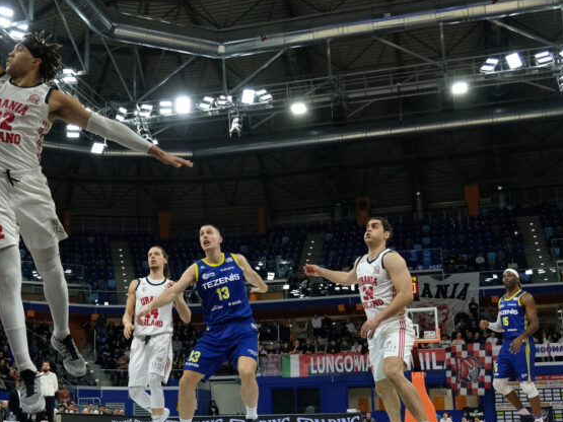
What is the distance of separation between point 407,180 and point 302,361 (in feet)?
46.4

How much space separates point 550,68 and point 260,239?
1684cm

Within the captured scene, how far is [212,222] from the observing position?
37.8 metres

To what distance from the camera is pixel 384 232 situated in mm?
8165

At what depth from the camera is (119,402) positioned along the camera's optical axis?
25068 mm

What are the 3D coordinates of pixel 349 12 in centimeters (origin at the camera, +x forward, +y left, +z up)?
(2056, -172, 504)

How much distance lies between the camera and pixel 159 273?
10.4 m

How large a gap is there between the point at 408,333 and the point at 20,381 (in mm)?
4216

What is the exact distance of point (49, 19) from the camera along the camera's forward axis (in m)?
23.5

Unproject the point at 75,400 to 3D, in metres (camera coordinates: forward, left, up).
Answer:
(24.57, 6.26, -5.75)

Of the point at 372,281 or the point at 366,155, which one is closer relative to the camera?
the point at 372,281

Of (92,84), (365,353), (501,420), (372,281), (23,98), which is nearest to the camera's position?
(23,98)

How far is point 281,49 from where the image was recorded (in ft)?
71.5

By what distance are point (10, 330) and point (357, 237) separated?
96.0 feet

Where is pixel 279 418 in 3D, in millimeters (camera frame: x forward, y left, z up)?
(19644, 64, -4938)

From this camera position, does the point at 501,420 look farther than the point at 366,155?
No

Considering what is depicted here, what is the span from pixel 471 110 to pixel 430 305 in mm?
6731

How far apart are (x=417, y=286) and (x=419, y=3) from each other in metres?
11.1

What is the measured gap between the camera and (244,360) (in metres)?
8.15

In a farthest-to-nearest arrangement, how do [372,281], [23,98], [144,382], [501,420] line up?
[501,420]
[144,382]
[372,281]
[23,98]

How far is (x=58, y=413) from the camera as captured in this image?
18.8 meters

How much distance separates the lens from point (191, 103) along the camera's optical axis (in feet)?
76.7

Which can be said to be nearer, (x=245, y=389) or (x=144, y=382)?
(x=245, y=389)
